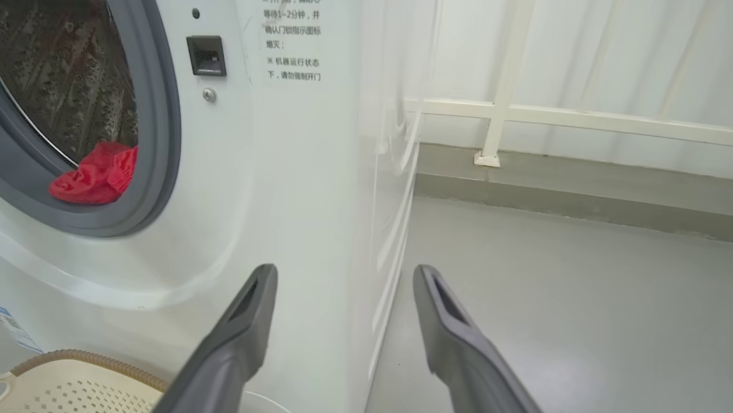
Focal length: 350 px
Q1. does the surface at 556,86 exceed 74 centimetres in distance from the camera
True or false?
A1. True

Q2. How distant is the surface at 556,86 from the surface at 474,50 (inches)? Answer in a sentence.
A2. Between the surface at 474,50 and the surface at 556,86, the distance is 9.3 inches.

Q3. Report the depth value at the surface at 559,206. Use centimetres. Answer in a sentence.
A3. From the viewpoint of this photo, the surface at 559,206 is 92.2 centimetres away.

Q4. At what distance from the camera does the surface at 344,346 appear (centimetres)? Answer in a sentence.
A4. The z-distance from the camera to the surface at 344,346 is 26.6 centimetres.

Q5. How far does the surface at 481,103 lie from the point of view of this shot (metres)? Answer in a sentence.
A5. The distance between the lens and the surface at 481,103 is 0.944 metres.

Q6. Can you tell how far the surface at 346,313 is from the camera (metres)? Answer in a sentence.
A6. The distance from the camera to the surface at 346,313 is 0.246 metres.

